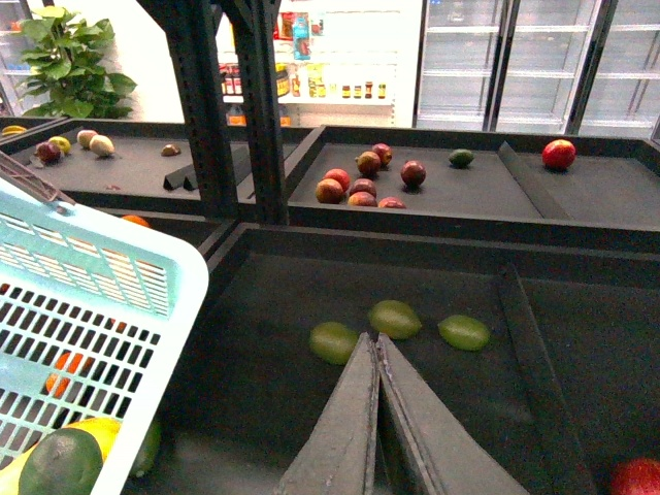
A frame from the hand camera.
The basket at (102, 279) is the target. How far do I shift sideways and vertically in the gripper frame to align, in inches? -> The gripper should go 9.0 in left and 5.9 in down.
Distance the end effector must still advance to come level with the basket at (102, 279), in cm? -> The basket at (102, 279) is 25.1 cm ahead.
